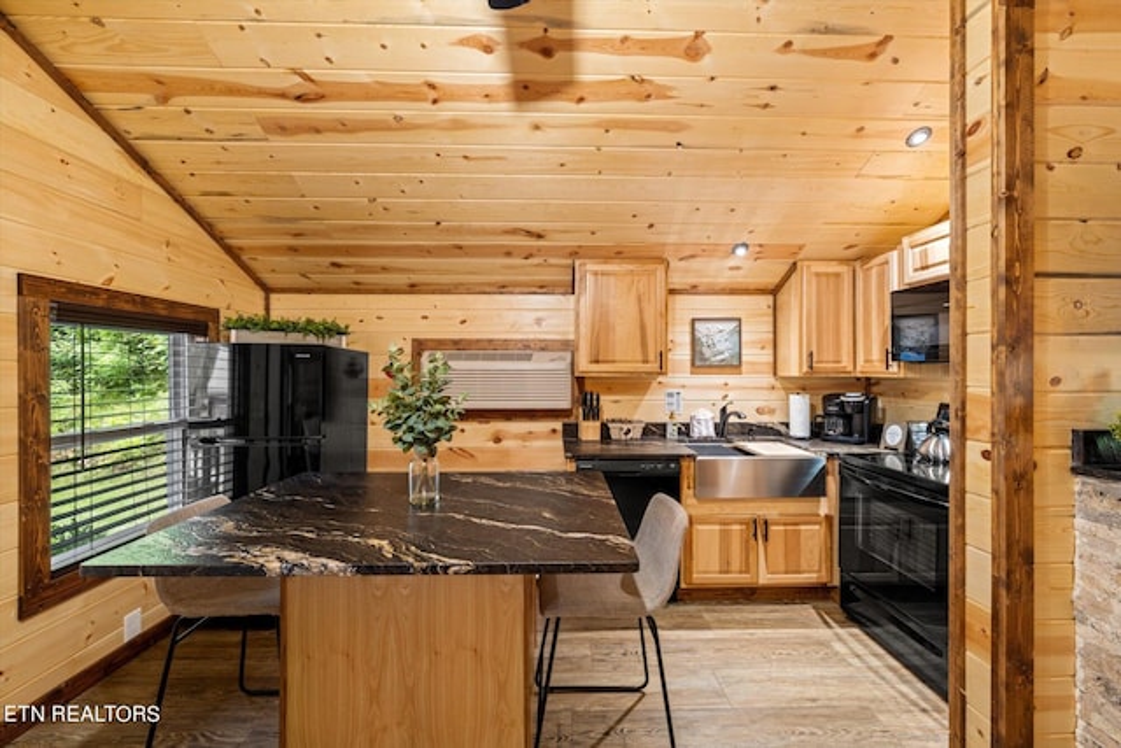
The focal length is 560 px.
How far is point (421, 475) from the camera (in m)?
1.882
